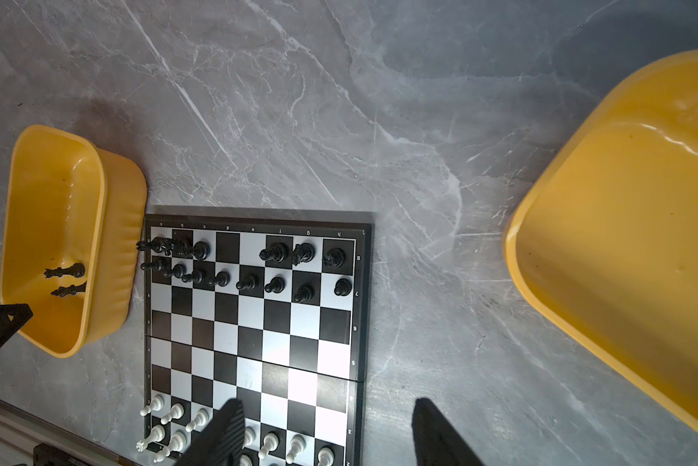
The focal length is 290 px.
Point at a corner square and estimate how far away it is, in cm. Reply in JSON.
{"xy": [335, 319], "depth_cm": 28.3}
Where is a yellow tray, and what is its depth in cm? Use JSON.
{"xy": [76, 200], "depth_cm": 40.8}
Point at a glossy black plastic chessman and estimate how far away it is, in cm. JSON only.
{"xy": [76, 270], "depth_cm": 40.6}
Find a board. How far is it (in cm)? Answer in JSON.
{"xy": [253, 346], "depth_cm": 31.4}
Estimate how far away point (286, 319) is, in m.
0.299
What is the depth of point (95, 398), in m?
0.425
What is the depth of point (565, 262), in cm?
23.3
